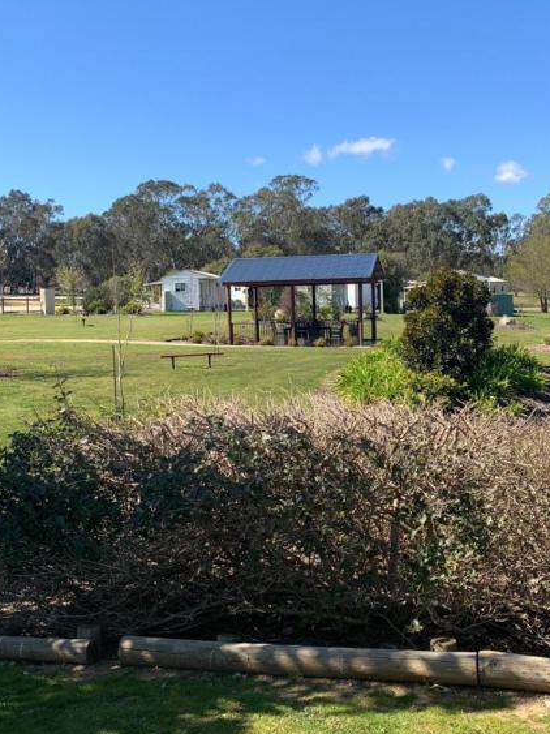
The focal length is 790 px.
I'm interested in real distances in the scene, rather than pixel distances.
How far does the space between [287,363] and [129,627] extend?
1595cm

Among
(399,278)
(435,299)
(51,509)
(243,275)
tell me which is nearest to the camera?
(51,509)

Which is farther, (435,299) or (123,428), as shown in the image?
(435,299)

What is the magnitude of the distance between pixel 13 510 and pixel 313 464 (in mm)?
1862

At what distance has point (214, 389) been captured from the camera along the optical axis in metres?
15.2

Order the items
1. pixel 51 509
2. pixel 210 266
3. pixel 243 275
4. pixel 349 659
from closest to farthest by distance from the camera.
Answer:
pixel 349 659 < pixel 51 509 < pixel 243 275 < pixel 210 266

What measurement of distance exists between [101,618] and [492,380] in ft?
29.1

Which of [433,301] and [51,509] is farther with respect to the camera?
[433,301]

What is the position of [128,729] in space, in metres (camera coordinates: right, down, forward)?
(-0.63, 1.55, 3.53)

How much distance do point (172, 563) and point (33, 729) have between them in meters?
1.23

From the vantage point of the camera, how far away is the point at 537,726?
3.45 metres

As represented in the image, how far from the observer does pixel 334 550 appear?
4.34 m

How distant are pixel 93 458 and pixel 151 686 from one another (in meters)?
1.48

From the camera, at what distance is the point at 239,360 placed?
71.8ft

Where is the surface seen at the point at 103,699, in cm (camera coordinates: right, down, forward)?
(-81, 158, 392)

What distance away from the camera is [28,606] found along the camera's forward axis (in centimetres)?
497

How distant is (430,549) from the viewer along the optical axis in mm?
4162

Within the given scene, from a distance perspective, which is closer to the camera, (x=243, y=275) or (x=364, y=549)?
(x=364, y=549)

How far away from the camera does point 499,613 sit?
4.24m

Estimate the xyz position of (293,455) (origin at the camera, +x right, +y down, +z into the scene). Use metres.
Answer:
(0.11, 0.49, 4.42)

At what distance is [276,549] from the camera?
444cm

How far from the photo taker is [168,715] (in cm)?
368

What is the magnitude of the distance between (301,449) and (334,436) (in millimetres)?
194
